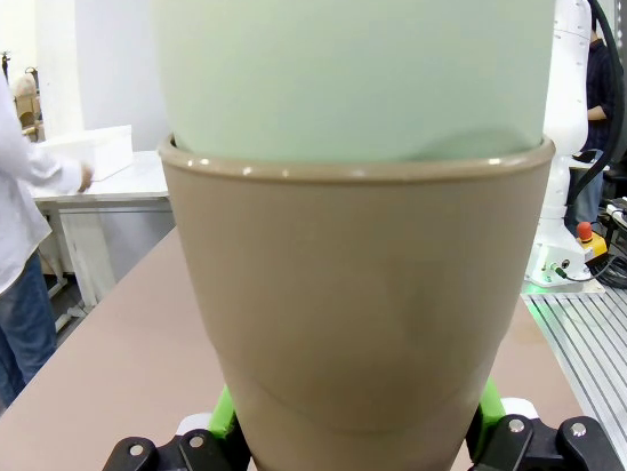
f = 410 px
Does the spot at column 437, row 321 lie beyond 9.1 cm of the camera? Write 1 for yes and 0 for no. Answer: 0
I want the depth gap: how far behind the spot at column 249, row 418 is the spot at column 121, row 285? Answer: 50.7 cm
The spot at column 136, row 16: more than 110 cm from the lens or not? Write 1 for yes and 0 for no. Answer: 1
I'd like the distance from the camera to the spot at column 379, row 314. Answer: 6.1 cm
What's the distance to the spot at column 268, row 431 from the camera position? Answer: 8.3 cm
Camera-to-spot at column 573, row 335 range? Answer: 64.5 cm
